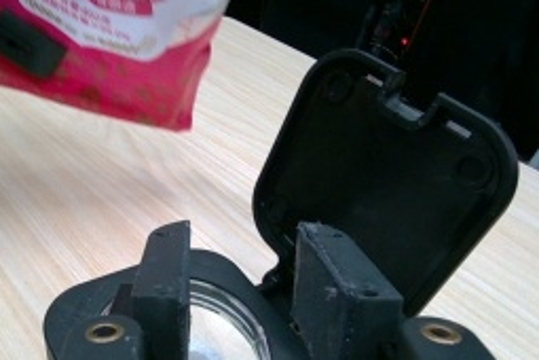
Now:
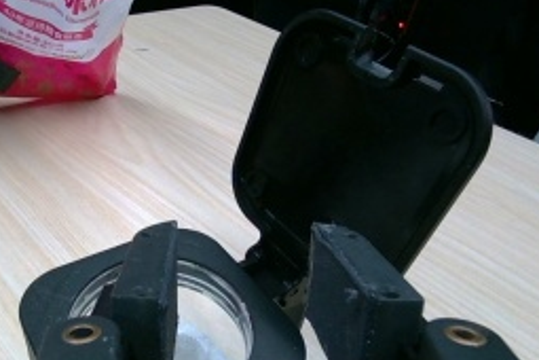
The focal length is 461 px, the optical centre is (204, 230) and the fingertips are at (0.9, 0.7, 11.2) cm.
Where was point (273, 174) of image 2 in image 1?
[294, 202]
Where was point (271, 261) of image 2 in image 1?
[287, 285]
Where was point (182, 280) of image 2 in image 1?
[200, 300]
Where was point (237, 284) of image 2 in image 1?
[254, 308]
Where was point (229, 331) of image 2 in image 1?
[242, 352]
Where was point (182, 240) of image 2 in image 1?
[202, 260]
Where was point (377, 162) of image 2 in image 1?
[401, 199]
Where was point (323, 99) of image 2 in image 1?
[350, 135]
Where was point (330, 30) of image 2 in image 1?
[361, 70]
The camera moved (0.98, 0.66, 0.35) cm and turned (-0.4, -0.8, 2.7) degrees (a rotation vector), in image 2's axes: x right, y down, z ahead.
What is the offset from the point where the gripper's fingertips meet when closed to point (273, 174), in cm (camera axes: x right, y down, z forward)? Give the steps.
Same point in image 1: (294, 202)
Lens distortion: small
Without the rotation = (294, 202) rotated by (0.4, 0.8, -2.7) degrees = (299, 194)
Disparity in x = 299 - 273 = 26 px
Pixels from centre = 299 - 204 = 95 px
Depth = (focal length × move right - pixels from centre × move ahead) / disparity = (461 × 0.98 - 95 × 0.35) / 26 = (451.78 - 33.25) / 26 = 418.53 / 26 = 16.1 cm
Right of the camera = (x - centre x) × depth / focal length = (273 - 204) × 16.1 / 461 = 2.4 cm
Down from the camera = (y - centre y) × depth / focal length = (174 - 230) × 16.1 / 461 = -2.0 cm
Offset = (right, down, depth) - fingertips = (2.4, -2.0, 16.1) - (0.9, 0.7, 11.2) = (1.5, -2.7, 4.9) cm
Between the fingers? no
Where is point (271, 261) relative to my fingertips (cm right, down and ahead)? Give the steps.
Same point in image 1: (287, 285)
Lens distortion: small
Without the rotation = (287, 285) rotated by (0.4, 0.8, -2.7) degrees = (296, 278)
Disparity in x = 296 - 271 = 25 px
Pixels from centre = 296 - 204 = 92 px
Depth = (focal length × move right - pixels from centre × move ahead) / disparity = (461 × 0.98 - 92 × 0.35) / 25 = (451.78 - 32.2) / 25 = 419.58 / 25 = 16.8 cm
Right of the camera = (x - centre x) × depth / focal length = (271 - 204) × 16.8 / 461 = 2.4 cm
Down from the camera = (y - centre y) × depth / focal length = (261 - 230) × 16.8 / 461 = 1.1 cm
Offset = (right, down, depth) - fingertips = (2.4, 1.1, 16.8) - (0.9, 0.7, 11.2) = (1.5, 0.4, 5.6) cm
Between the fingers? no
